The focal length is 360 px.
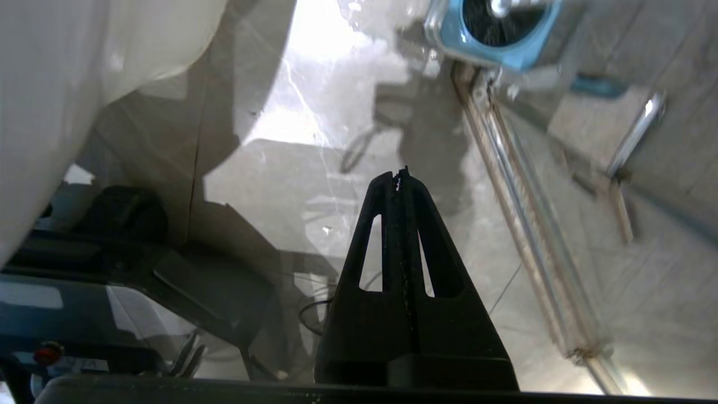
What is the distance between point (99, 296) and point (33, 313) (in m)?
0.083

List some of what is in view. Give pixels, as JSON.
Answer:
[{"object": "holder", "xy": [527, 45]}]

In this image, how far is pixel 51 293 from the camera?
1.274 ft

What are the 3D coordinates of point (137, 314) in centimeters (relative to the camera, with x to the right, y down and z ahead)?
(-25.2, 12.5, 40.5)

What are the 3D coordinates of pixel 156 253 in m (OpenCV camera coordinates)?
(-0.250, 0.062, 0.441)

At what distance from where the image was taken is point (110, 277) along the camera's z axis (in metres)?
0.391

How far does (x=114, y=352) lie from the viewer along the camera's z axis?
42.9 cm

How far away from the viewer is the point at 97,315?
1.327ft

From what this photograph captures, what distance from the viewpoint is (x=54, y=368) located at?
17.24 inches

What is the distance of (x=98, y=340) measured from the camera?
0.420 meters

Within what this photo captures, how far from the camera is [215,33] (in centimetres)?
47.9

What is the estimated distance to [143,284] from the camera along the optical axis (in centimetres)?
39.7

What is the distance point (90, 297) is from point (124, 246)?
0.068 m
